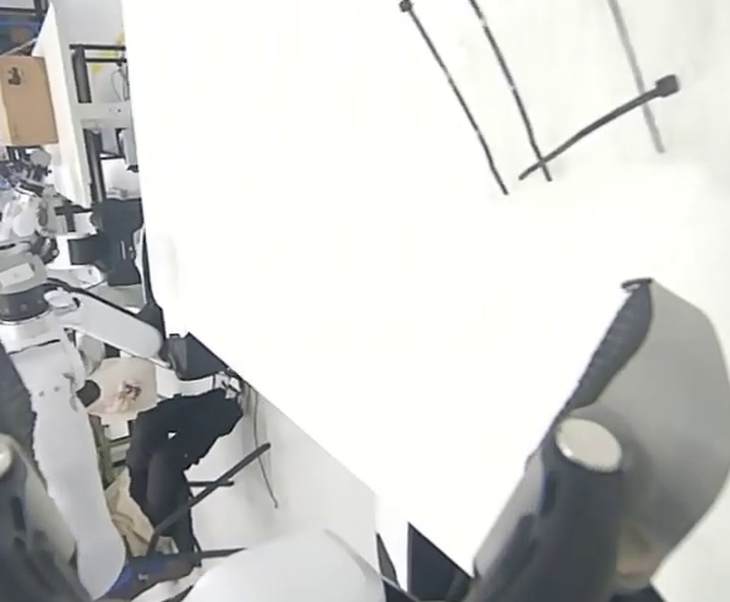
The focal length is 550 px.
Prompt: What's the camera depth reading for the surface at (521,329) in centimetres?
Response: about 27.4cm

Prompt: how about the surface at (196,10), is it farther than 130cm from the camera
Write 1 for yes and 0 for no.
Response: 0

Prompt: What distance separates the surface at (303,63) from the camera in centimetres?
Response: about 39.8cm

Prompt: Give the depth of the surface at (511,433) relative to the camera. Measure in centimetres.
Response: about 29.3cm

